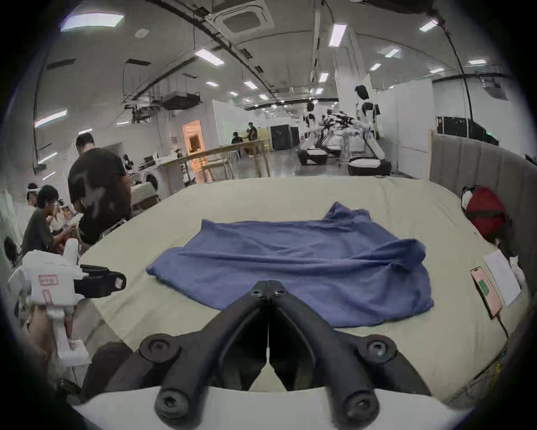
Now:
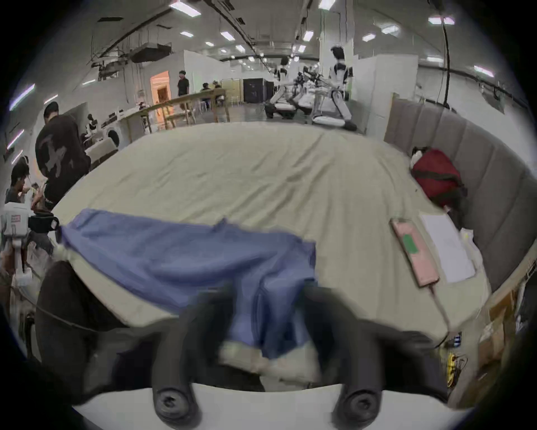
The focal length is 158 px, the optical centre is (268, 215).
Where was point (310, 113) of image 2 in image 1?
[340, 155]
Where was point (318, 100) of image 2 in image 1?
[347, 141]
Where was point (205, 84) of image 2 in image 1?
[236, 133]
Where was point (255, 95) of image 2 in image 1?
[283, 142]
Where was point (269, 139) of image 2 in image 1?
[343, 199]
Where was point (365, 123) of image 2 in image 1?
[396, 158]
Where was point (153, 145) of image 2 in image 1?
[208, 199]
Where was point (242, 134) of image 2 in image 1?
[310, 192]
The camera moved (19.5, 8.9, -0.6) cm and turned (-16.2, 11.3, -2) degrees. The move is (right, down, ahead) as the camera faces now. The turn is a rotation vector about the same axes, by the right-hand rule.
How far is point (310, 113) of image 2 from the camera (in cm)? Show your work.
Match in image 1: (340, 155)
Lens distortion: too large to triangulate
Depth by eye ≈ 394.2 cm
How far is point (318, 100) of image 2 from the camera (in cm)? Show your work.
Match in image 1: (347, 141)
Lens distortion: too large to triangulate
Depth by eye ≈ 293.1 cm
